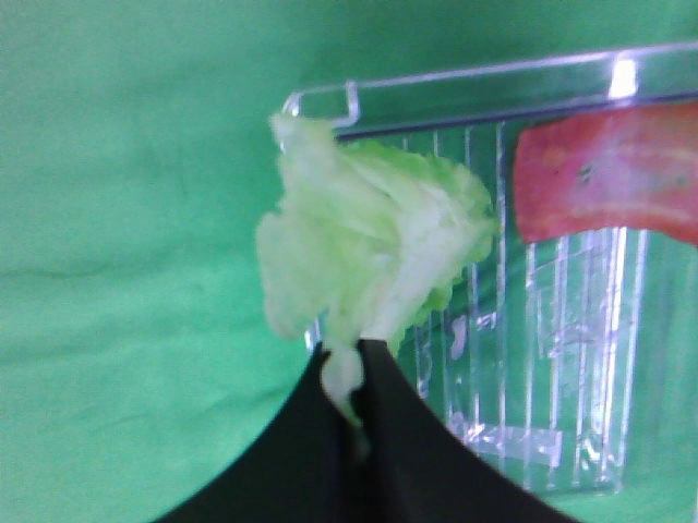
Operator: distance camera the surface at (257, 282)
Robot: 0.208 m
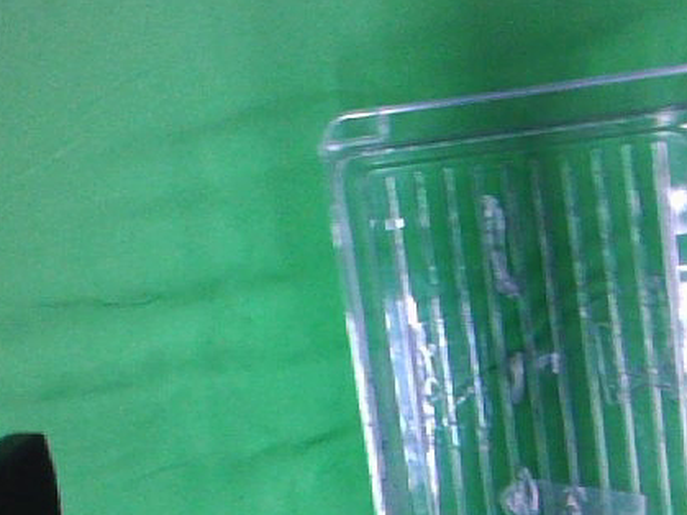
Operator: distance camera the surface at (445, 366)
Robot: 0.306 m
